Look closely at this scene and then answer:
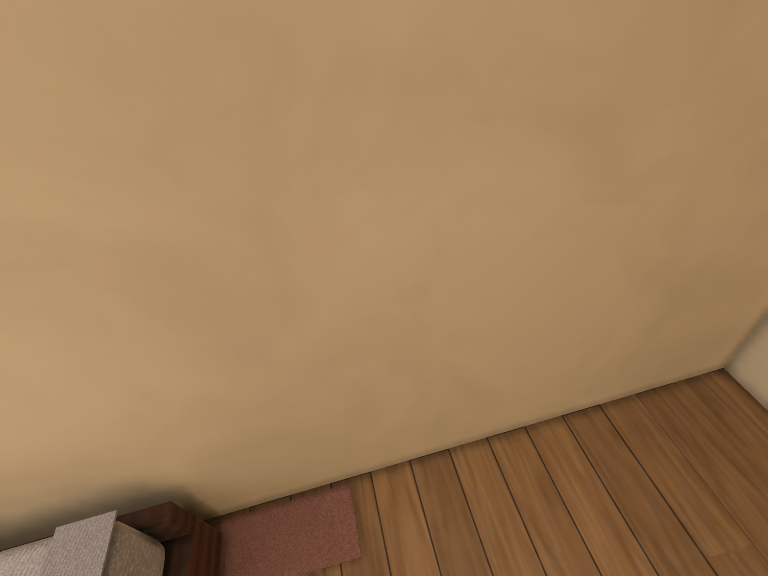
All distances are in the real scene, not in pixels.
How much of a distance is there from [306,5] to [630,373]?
1.28m

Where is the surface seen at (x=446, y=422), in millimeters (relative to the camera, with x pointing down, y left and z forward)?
(391, -182, 1161)

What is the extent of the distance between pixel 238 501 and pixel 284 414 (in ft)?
1.56

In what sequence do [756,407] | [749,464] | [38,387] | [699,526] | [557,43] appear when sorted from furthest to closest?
[756,407], [749,464], [699,526], [38,387], [557,43]

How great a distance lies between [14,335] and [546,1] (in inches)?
35.39

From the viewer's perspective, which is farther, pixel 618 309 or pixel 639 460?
pixel 639 460

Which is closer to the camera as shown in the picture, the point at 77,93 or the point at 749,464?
the point at 77,93

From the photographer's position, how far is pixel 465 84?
20.69 inches

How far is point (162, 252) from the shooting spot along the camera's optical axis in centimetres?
59.1

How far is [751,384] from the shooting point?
1257 mm

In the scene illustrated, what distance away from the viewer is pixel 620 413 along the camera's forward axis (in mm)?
1285

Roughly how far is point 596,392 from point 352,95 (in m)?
1.18

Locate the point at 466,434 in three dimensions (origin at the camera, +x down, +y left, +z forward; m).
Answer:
(0.457, -0.257, 1.245)

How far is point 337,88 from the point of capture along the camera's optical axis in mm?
494

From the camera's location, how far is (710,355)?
125.5 cm

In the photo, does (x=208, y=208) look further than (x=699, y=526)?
No

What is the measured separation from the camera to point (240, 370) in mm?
807

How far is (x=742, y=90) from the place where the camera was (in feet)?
2.06

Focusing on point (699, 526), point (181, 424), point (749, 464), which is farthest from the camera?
point (749, 464)

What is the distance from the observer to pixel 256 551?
3.778ft

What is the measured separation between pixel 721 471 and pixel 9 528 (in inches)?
75.38

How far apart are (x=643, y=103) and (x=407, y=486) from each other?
3.701 feet

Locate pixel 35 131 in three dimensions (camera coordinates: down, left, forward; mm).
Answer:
(-178, 396, 454)
